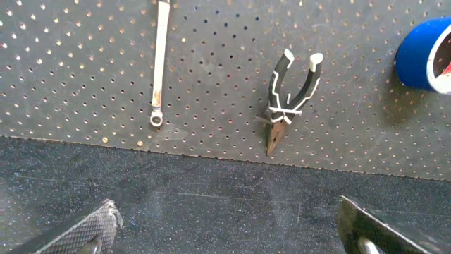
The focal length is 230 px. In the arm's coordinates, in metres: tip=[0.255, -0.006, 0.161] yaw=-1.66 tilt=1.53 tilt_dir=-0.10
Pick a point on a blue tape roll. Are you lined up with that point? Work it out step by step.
Blue tape roll: pixel (425, 54)
Going straight down, the gripper lands: below the picture
Error right in the picture ≈ 0.234 m
Error up in the picture ≈ 0.240 m
Picture right, in the arm's axes = (cos(yaw), sin(yaw)) = (cos(-1.66), sin(-1.66)) = (-0.089, -0.996)
Picture up, in the arm's axes = (-sin(yaw), cos(yaw)) = (0.996, -0.089)
Move = error right × picture right + error up × picture up = 0.234 × (-0.089, -0.996) + 0.240 × (0.996, -0.089) = (0.218, -0.254) m
New position = tip + move = (0.255, -0.006) + (0.218, -0.254) = (0.473, -0.260) m
Length of the move = √(0.218² + (-0.254)²) = 0.335 m
Lined up (within 0.02 m)? 0.335 ≥ 0.02, so no
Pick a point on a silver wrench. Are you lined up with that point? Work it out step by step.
Silver wrench: pixel (160, 63)
Going straight down, the gripper lands: below the picture
Error right in the picture ≈ -0.097 m
Error up in the picture ≈ 0.244 m
Picture right, in the arm's axes = (cos(yaw), sin(yaw)) = (cos(-1.66), sin(-1.66)) = (-0.089, -0.996)
Picture up, in the arm's axes = (-sin(yaw), cos(yaw)) = (0.996, -0.089)
Move = error right × picture right + error up × picture up = -0.097 × (-0.089, -0.996) + 0.244 × (0.996, -0.089) = (0.252, 0.075) m
New position = tip + move = (0.255, -0.006) + (0.252, 0.075) = (0.507, 0.069) m
Length of the move = √(0.252² + 0.075²) = 0.263 m
Lined up (within 0.02 m)? 0.263 ≥ 0.02, so no
